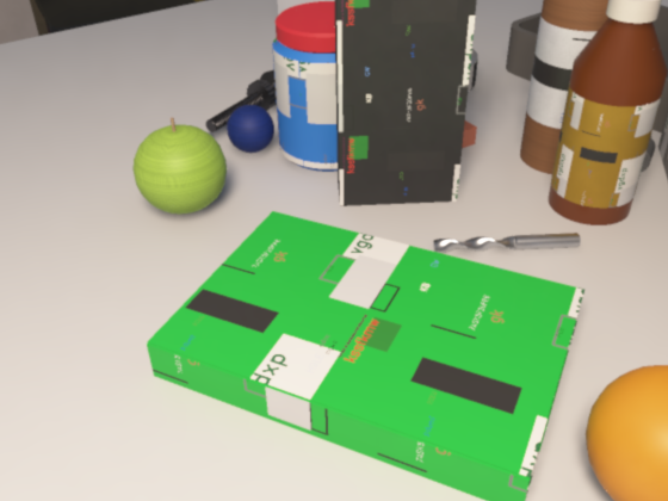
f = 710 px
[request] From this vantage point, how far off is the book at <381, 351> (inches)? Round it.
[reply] Maybe 15 inches.
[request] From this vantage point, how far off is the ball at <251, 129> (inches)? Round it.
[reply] Maybe 23 inches.
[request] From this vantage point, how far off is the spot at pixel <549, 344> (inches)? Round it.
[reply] Maybe 15 inches.
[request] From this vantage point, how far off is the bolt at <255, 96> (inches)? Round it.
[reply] Maybe 26 inches.
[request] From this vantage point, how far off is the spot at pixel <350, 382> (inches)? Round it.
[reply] Maybe 14 inches.
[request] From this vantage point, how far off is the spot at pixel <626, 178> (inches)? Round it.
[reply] Maybe 19 inches.
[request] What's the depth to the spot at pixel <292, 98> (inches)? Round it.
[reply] Maybe 21 inches.
